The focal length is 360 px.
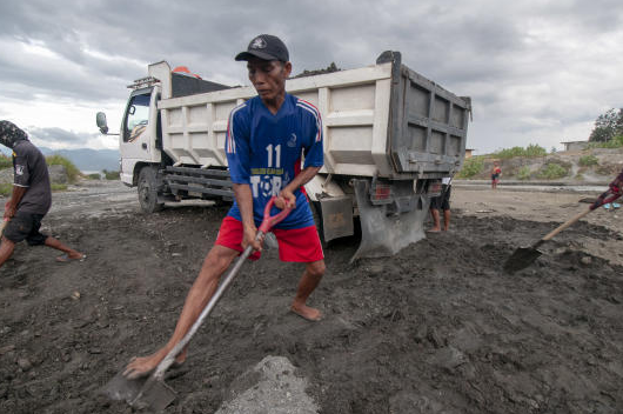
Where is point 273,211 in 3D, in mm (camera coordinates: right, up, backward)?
(-249, -28, -2400)

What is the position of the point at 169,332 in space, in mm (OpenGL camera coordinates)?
(-1077, -960, -2773)

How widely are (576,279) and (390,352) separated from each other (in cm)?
246

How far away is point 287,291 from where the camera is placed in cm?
344

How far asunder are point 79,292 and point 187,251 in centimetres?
149

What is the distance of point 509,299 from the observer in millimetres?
2972

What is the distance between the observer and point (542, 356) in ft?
6.91

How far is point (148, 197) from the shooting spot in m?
7.27

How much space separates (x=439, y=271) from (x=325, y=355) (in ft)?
6.62

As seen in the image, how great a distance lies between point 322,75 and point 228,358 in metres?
3.07

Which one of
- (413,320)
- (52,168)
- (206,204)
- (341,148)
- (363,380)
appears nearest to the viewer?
(363,380)

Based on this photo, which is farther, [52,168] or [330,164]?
[52,168]

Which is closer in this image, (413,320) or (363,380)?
(363,380)

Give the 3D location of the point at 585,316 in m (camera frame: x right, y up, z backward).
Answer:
(2.14, -0.86, -2.61)

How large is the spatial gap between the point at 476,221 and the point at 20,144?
696 cm

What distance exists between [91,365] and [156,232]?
3.61 m

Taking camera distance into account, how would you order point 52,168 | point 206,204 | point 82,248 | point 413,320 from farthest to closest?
1. point 52,168
2. point 206,204
3. point 82,248
4. point 413,320

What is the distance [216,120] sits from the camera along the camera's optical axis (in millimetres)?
5542

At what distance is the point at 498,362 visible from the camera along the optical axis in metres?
2.08

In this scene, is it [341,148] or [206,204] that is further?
[206,204]

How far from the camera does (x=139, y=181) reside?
7.57 meters

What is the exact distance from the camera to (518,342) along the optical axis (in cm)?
228

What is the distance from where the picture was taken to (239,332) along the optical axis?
2.66 meters
